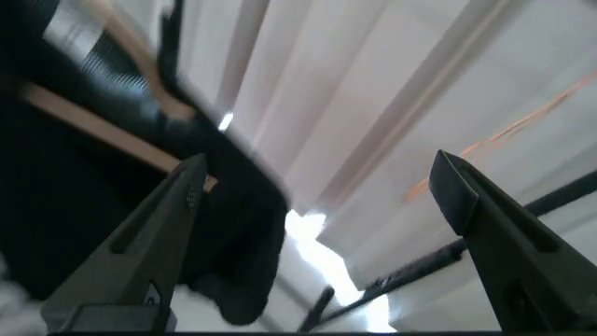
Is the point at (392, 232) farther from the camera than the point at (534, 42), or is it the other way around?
the point at (392, 232)

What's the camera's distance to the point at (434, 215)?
0.935 m

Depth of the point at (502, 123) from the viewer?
0.716 m

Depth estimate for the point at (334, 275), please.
1.241 m

